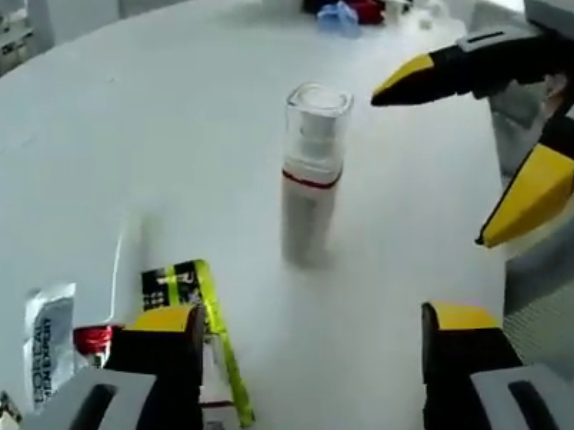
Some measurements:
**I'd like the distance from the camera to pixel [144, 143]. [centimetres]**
30.2

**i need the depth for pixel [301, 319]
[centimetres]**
18.7

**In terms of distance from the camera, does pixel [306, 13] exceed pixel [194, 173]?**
yes

